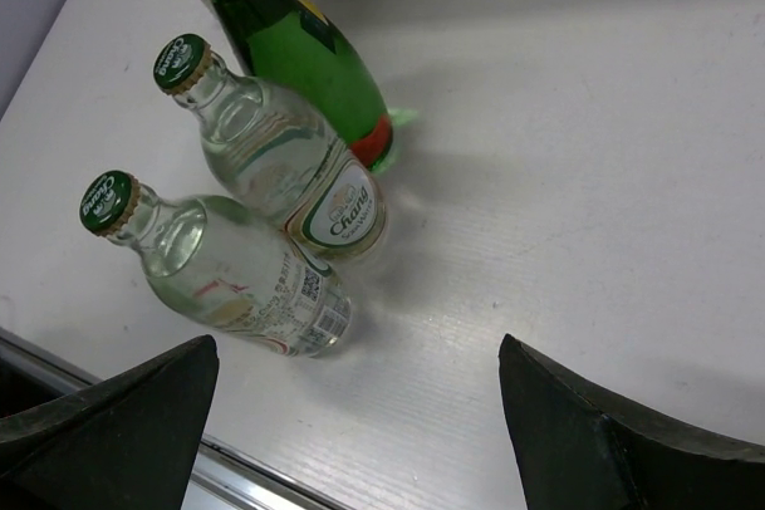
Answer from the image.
the dark green bottle seen at (285, 43) lateral offset relative to the gripper: 4.2cm left
the dark green bottle seen at (285, 43) along-axis offset from the jaw tips: 18.2cm
